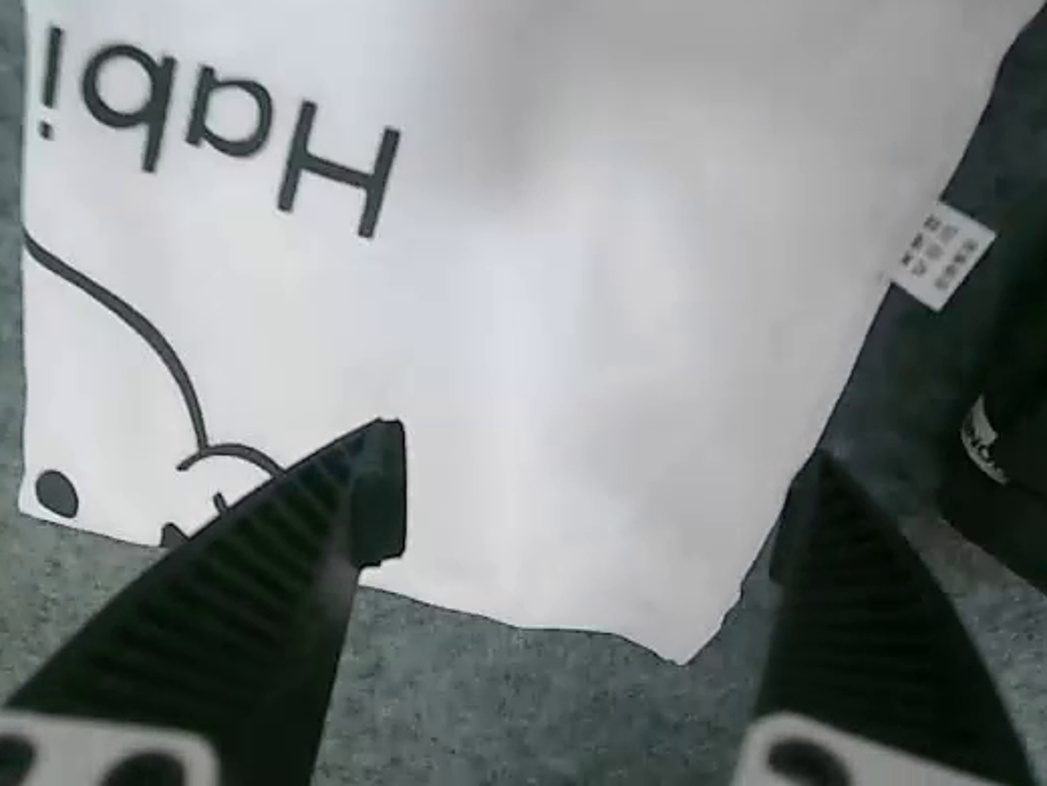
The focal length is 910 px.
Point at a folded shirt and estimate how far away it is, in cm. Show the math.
Location: (468, 121)
Opposite edges: (31, 240), (909, 240)
Span in pixels = 909 − 31 = 878 px
True span ≈ 16.8 cm
Distance = focal length × true span / span in pixels = 910 × 16.8 / 878 = 17.4 cm
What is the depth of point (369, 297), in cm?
18.1
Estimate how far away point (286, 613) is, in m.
0.095
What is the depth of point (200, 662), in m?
0.087
